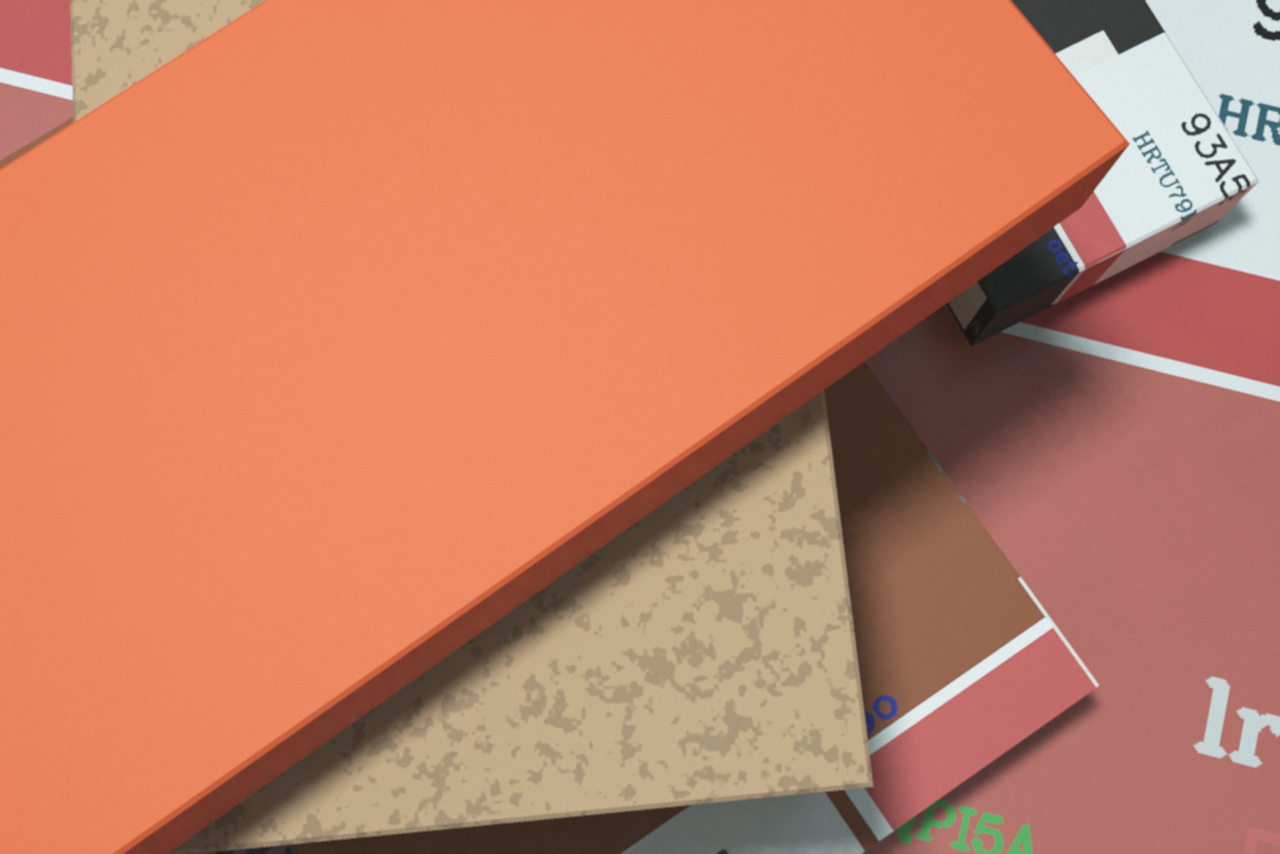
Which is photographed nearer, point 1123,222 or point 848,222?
point 848,222

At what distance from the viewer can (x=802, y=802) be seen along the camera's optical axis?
0.348m

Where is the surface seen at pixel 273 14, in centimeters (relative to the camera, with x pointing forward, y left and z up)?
(26.3, 6.0, 6.8)

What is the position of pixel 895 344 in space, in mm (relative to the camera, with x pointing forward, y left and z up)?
(395, -63, 20)

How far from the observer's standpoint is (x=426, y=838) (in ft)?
1.138

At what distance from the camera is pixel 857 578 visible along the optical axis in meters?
0.359

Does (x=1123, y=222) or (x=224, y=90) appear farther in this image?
(x=1123, y=222)

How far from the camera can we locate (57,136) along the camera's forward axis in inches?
10.16

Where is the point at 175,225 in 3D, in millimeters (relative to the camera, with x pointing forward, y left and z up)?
(255, 74, 32)

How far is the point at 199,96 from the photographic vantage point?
0.259 meters

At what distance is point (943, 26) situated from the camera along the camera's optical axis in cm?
26.2

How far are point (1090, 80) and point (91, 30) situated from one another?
22.3cm

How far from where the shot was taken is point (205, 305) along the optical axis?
252 millimetres

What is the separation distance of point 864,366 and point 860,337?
0.380 ft

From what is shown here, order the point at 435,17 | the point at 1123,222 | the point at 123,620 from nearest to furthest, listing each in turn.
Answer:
the point at 123,620 → the point at 435,17 → the point at 1123,222

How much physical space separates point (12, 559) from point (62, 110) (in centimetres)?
20.1

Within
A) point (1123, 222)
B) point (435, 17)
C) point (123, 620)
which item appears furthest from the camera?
point (1123, 222)

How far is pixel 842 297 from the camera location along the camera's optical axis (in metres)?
0.252

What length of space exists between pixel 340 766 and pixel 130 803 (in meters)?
0.040

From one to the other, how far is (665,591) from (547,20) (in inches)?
3.84

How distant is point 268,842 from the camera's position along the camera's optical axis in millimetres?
265
